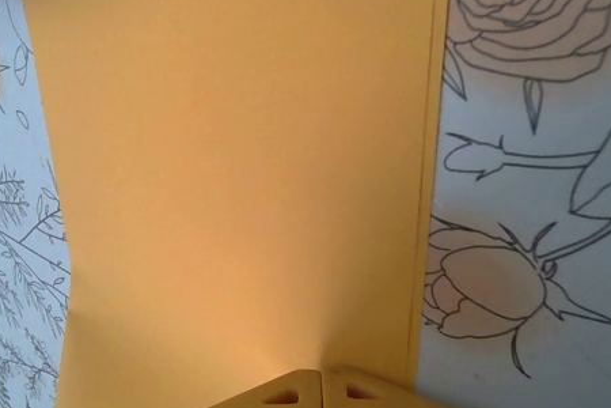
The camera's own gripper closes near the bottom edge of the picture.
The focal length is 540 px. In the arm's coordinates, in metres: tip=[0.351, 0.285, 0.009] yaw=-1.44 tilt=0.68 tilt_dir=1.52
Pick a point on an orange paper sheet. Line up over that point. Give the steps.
Orange paper sheet: pixel (236, 30)
Spot straight below the gripper: (326, 392)
Gap right in the image ≈ -0.016 m
Gap up in the image ≈ 0.061 m
Image right, in the arm's axes = (cos(yaw), sin(yaw)) = (cos(-1.44), sin(-1.44)) = (0.130, -0.991)
Image up, in the arm's axes = (-sin(yaw), cos(yaw)) = (0.991, 0.130)
Move = gap right × image right + gap up × image up = -0.016 × (0.130, -0.991) + 0.061 × (0.991, 0.130) = (0.058, 0.024) m
Goal = tip + move = (0.351, 0.285) + (0.058, 0.024) = (0.409, 0.309) m
Distance to move = √(0.058² + 0.024²) = 0.063 m
Already lined up (within 0.02 m)? 0.063 ≥ 0.02, so no
